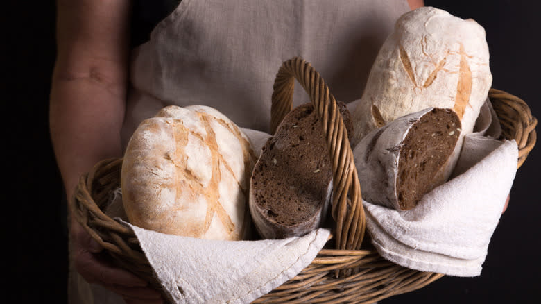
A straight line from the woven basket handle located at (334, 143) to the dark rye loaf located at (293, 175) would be ten centimetres long.
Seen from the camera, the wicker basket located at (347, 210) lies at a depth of fifty-four centimetres.
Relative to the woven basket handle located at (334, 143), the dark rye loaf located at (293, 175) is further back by nine centimetres.
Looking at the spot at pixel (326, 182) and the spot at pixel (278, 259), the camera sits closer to the spot at pixel (278, 259).
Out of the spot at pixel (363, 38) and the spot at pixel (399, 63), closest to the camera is the spot at pixel (399, 63).
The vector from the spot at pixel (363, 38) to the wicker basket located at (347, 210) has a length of thirty-four centimetres.
